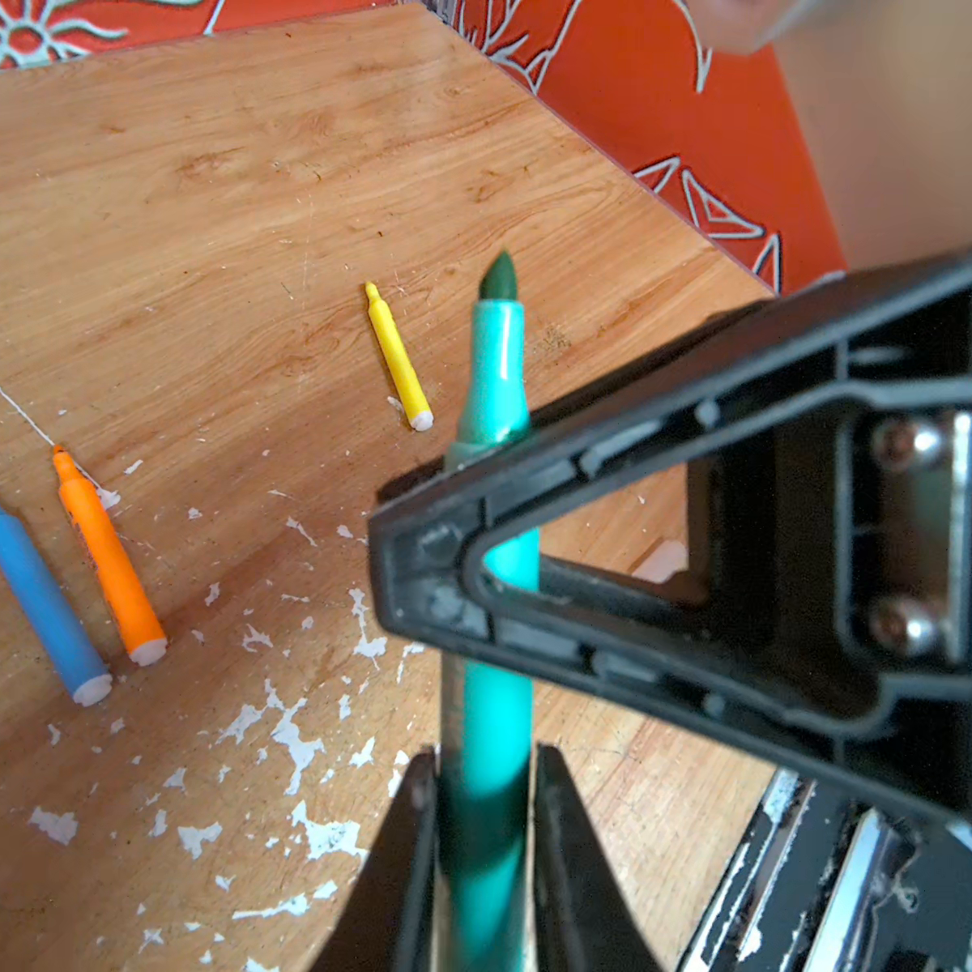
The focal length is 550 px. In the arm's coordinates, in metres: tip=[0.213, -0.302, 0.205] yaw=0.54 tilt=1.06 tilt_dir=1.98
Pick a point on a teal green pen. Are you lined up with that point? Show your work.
Teal green pen: at (487, 697)
Where the gripper would land if lowered straight down: (471, 782)
Gap right in the image ~ -0.002 m
Gap up in the image ~ 0.009 m
Image right, in the arm's axes = (cos(yaw), sin(yaw)) = (cos(0.54), sin(0.54)) = (0.858, 0.514)
Image up, in the arm's axes = (-sin(yaw), cos(yaw)) = (-0.514, 0.858)
Move = gap right * image right + gap up * image up = -0.002 * (0.858, 0.514) + 0.009 * (-0.514, 0.858) = (-0.006, 0.007) m
Target = tip + move = (0.213, -0.302) + (-0.006, 0.007) = (0.207, -0.295) m
Distance to move = sqrt((-0.006)**2 + 0.007**2) = 0.009 m
Lined up (within 0.02 m)? 0.009 < 0.02, so yes
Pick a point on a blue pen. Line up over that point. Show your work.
Blue pen: at (81, 670)
Where the gripper would land if lowered straight down: (471, 782)
Gap right in the image ~ -0.136 m
Gap up in the image ~ 0.056 m
Image right, in the arm's axes = (cos(yaw), sin(yaw)) = (cos(0.54), sin(0.54)) = (0.858, 0.514)
Image up, in the arm's axes = (-sin(yaw), cos(yaw)) = (-0.514, 0.858)
Move = gap right * image right + gap up * image up = -0.136 * (0.858, 0.514) + 0.056 * (-0.514, 0.858) = (-0.145, -0.022) m
Target = tip + move = (0.213, -0.302) + (-0.145, -0.022) = (0.068, -0.324) m
Distance to move = sqrt((-0.145)**2 + (-0.022)**2) = 0.147 m
Lined up already (within 0.02 m)? 0.147 >= 0.02, so no
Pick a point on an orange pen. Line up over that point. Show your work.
Orange pen: at (135, 619)
Where the gripper would land if lowered straight down: (471, 782)
Gap right in the image ~ -0.120 m
Gap up in the image ~ 0.078 m
Image right, in the arm's axes = (cos(yaw), sin(yaw)) = (cos(0.54), sin(0.54)) = (0.858, 0.514)
Image up, in the arm's axes = (-sin(yaw), cos(yaw)) = (-0.514, 0.858)
Move = gap right * image right + gap up * image up = -0.120 * (0.858, 0.514) + 0.078 * (-0.514, 0.858) = (-0.143, 0.005) m
Target = tip + move = (0.213, -0.302) + (-0.143, 0.005) = (0.070, -0.297) m
Distance to move = sqrt((-0.143)**2 + 0.005**2) = 0.143 m
Lined up already (within 0.02 m)? 0.143 >= 0.02, so no
